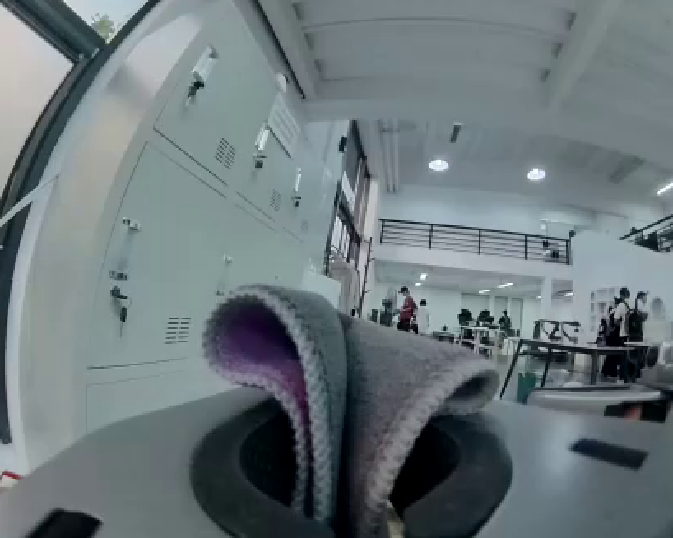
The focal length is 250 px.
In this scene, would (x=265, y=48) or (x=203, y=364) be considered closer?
(x=203, y=364)

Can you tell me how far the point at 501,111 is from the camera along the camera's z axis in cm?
138.5

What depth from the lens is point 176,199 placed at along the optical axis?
454mm

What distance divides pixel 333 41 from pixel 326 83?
382 millimetres

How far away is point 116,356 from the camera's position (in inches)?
13.99

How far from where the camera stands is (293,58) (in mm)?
1385

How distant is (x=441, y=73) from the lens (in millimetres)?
1435

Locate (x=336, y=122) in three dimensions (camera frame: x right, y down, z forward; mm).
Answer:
(-3, -1706, 2616)

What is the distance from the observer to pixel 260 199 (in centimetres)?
75.0

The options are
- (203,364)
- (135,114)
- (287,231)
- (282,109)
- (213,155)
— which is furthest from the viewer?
(287,231)

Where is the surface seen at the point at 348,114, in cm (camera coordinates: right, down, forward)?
(9.1, -125.0, 179.3)

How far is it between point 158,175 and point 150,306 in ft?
0.847

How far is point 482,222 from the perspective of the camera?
5.705 meters

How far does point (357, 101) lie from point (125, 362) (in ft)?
6.573

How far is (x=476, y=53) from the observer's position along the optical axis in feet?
3.920

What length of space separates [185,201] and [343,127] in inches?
113.97

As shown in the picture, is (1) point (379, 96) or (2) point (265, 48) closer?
(2) point (265, 48)

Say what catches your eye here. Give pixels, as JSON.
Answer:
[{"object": "folded grey-purple cloth", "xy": [338, 371]}]
